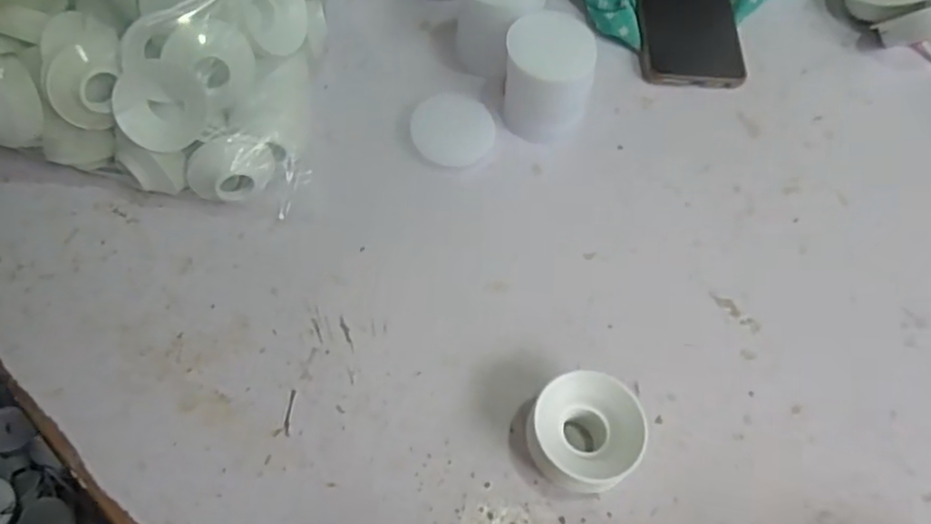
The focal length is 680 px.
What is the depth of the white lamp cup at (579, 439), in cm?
36.8
